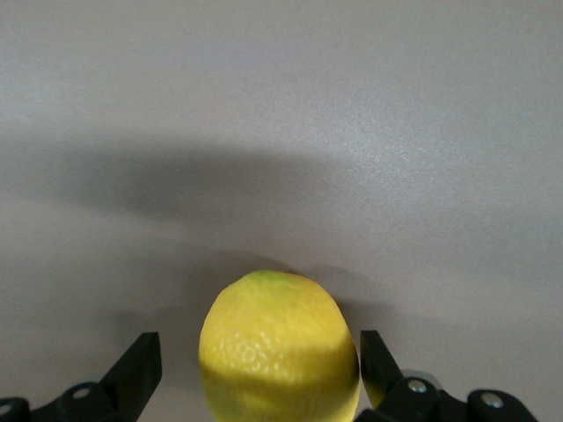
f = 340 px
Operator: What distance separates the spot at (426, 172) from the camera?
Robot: Approximately 0.155 meters.
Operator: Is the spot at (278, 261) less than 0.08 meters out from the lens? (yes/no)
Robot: No.
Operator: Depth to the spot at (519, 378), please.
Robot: Approximately 0.165 meters.
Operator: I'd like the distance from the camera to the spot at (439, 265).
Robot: Approximately 0.159 meters.
